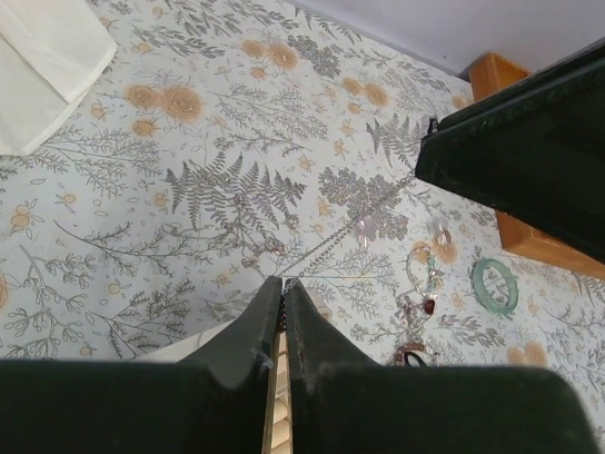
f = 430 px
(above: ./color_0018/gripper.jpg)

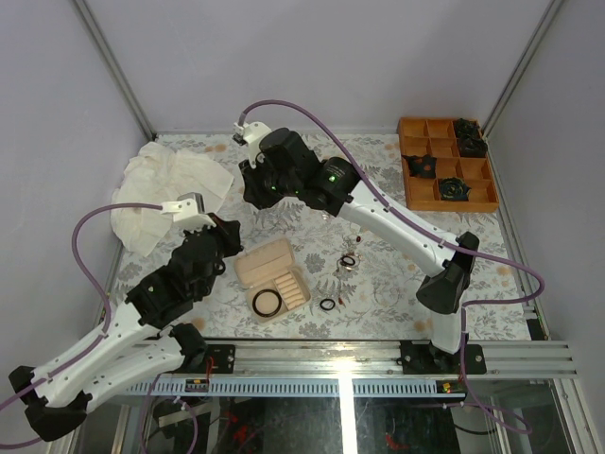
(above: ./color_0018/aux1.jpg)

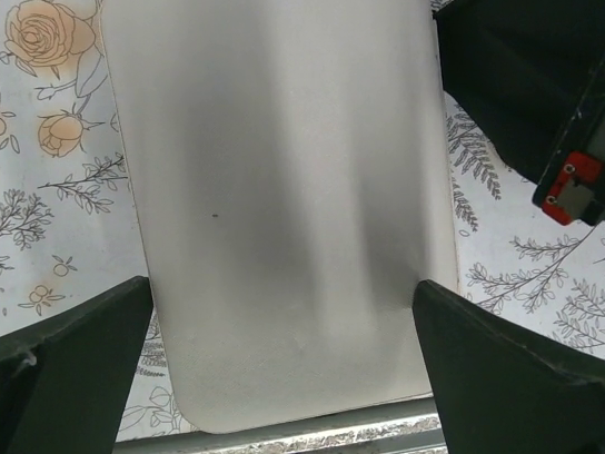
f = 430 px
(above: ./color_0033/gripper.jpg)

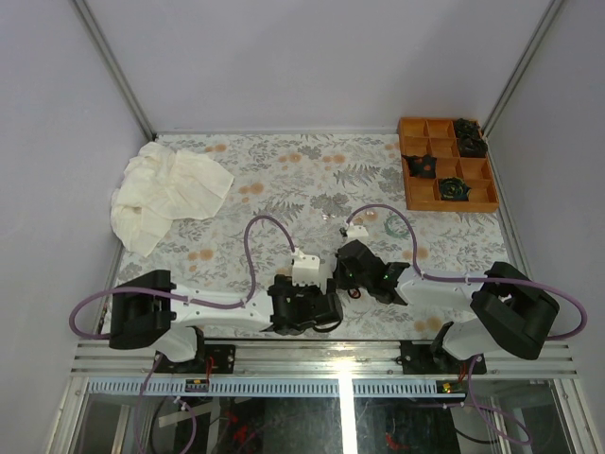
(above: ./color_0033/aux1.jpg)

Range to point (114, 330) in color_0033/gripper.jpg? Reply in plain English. Point (114, 330) in color_0033/gripper.jpg has a depth from the camera of 11.7 cm.
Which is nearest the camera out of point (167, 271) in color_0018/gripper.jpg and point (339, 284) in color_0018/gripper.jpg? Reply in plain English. Of point (167, 271) in color_0018/gripper.jpg and point (339, 284) in color_0018/gripper.jpg, the camera is closer to point (167, 271) in color_0018/gripper.jpg.
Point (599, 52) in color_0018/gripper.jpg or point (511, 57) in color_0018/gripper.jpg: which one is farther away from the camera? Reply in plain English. Of point (599, 52) in color_0018/gripper.jpg and point (511, 57) in color_0018/gripper.jpg, the one farther from the camera is point (511, 57) in color_0018/gripper.jpg.
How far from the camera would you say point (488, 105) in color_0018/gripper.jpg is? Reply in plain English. In camera coordinates, point (488, 105) in color_0018/gripper.jpg has a depth of 12.7 cm.
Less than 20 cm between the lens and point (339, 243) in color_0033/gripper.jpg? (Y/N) Y.
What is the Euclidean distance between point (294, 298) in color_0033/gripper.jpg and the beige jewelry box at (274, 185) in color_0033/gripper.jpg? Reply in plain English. Between point (294, 298) in color_0033/gripper.jpg and the beige jewelry box at (274, 185) in color_0033/gripper.jpg, the distance is 3.8 cm.
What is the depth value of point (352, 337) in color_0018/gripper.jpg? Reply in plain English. The distance between the lens and point (352, 337) in color_0018/gripper.jpg is 44.7 cm.
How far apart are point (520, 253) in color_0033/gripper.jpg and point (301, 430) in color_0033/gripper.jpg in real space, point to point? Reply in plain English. The distance of point (520, 253) in color_0033/gripper.jpg from point (301, 430) in color_0033/gripper.jpg is about 13.5 cm.
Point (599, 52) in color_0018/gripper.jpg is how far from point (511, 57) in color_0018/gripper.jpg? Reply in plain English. distance from point (511, 57) in color_0018/gripper.jpg to point (599, 52) in color_0018/gripper.jpg is roughly 74.8 cm
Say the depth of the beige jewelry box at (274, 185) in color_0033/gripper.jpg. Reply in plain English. The image puts the beige jewelry box at (274, 185) in color_0033/gripper.jpg at a depth of 13.8 cm.
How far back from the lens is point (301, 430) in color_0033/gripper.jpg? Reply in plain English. Looking through the camera, point (301, 430) in color_0033/gripper.jpg is about 20.5 cm away.
